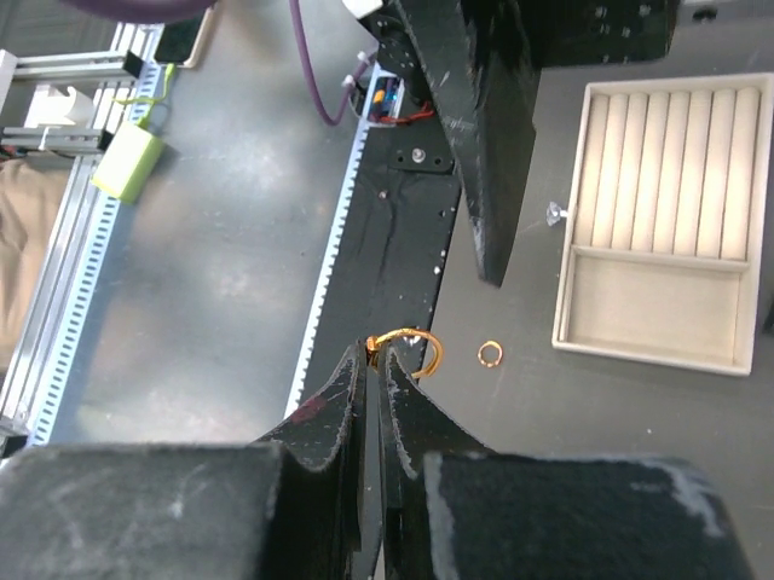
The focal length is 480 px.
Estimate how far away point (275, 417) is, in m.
0.492
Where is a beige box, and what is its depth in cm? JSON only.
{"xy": [659, 280], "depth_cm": 37.3}
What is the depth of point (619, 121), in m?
0.403
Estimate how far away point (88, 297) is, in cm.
63.3
